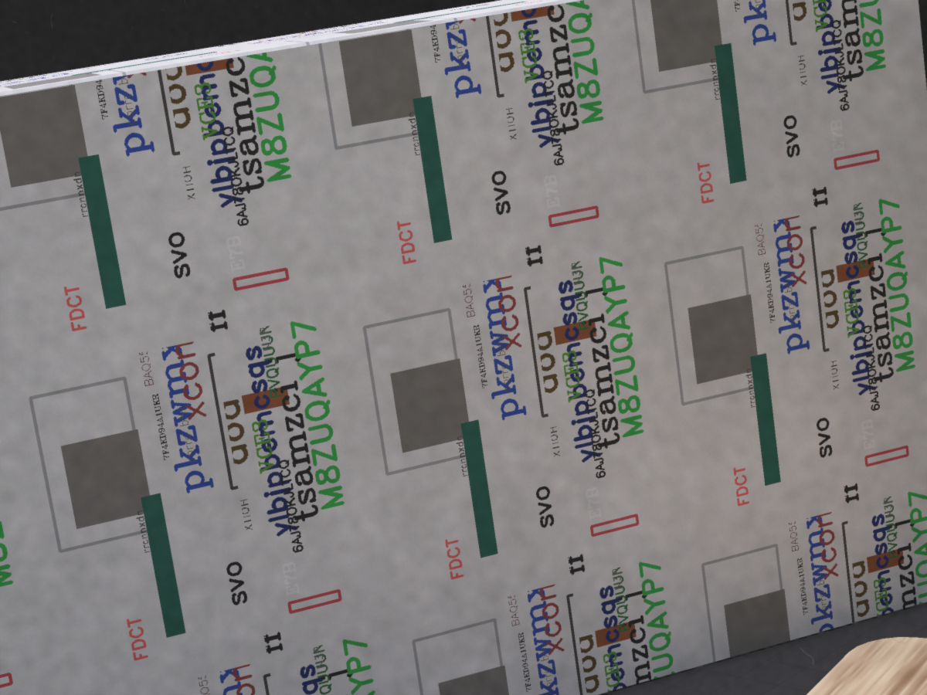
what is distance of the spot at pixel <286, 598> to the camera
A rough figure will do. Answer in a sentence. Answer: Measured from the camera, the spot at pixel <286, 598> is 511 mm away.
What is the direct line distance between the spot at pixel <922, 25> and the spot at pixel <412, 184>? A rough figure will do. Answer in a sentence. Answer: A string stretched from the spot at pixel <922, 25> to the spot at pixel <412, 184> would measure 601 mm.
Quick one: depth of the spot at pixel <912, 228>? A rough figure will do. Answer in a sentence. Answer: Relative to the camera, the spot at pixel <912, 228> sits at a depth of 557 mm.
